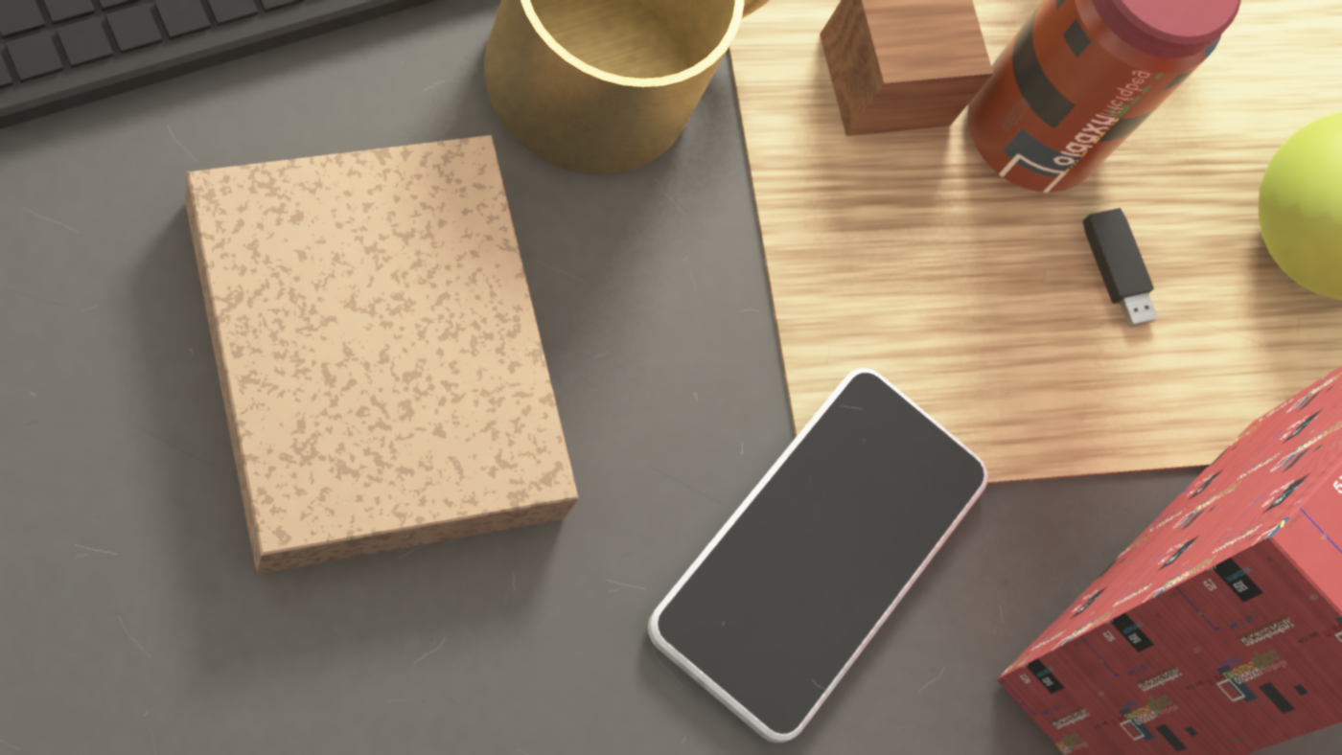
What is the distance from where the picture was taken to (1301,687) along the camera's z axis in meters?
0.637

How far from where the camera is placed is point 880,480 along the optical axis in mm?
798

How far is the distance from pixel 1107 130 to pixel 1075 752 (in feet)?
0.788

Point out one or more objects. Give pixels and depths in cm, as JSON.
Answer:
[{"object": "block", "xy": [904, 62], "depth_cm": 81.8}, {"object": "phone", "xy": [818, 556], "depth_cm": 78.2}]

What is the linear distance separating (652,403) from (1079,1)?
22.0 cm

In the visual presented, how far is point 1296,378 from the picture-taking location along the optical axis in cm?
86.9

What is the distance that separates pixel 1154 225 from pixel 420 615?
1.165ft

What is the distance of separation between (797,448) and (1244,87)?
28.3 centimetres

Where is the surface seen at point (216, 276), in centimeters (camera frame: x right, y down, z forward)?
(-16.3, -3.6, 74.4)

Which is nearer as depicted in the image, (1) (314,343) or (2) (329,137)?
(1) (314,343)

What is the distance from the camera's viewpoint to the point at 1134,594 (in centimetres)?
70.4

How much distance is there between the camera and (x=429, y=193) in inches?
30.49

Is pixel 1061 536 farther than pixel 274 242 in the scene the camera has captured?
Yes

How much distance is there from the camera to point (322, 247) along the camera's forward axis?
0.757m

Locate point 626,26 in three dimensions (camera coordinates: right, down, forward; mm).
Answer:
(-18, -143, 844)

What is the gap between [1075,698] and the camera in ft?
2.465

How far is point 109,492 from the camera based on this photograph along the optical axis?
737mm

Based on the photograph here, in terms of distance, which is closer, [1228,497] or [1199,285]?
[1228,497]
